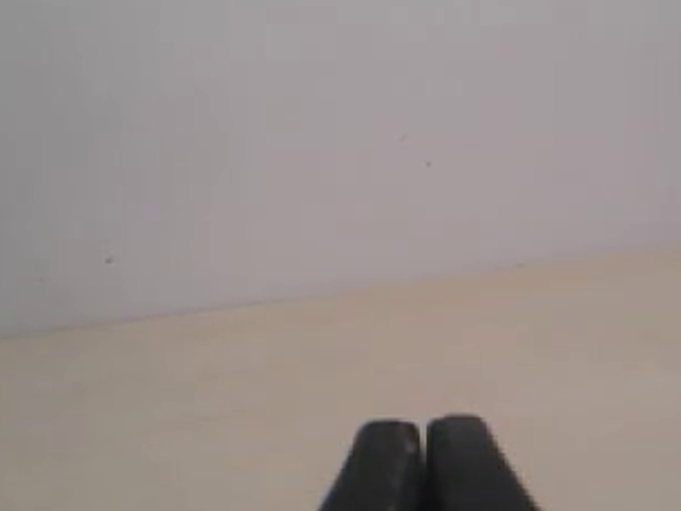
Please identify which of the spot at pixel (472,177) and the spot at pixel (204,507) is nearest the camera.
Looks like the spot at pixel (204,507).
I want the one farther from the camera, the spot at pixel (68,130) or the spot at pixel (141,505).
The farther one is the spot at pixel (68,130).
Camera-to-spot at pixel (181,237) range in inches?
It's 28.5 inches away.
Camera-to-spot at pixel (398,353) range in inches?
Estimated at 25.5 inches.
